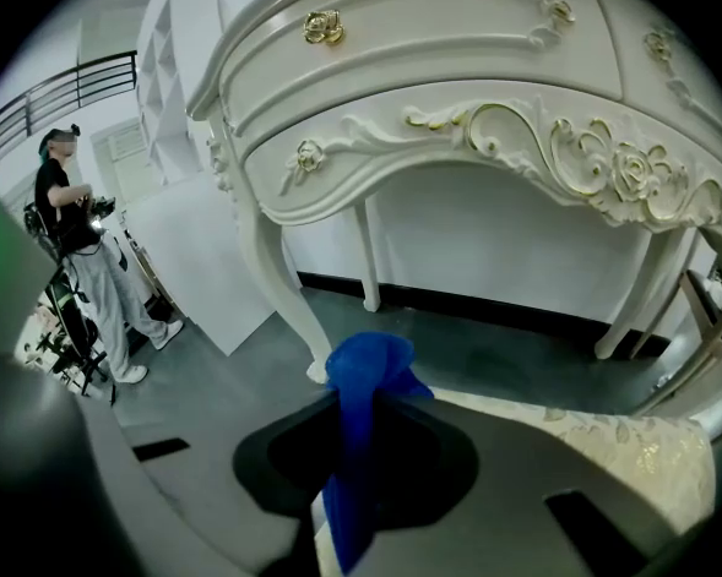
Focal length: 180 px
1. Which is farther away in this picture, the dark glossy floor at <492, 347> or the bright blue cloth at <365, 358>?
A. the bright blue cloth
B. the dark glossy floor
B
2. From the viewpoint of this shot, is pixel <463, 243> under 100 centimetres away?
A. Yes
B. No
A
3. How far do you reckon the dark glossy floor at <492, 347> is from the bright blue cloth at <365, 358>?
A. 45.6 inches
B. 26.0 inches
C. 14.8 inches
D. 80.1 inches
B
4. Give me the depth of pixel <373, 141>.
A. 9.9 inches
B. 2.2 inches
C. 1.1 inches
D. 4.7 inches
D
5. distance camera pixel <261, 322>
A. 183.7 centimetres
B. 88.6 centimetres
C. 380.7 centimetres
B
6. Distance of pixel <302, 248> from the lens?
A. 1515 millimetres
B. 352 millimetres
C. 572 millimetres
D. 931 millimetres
D
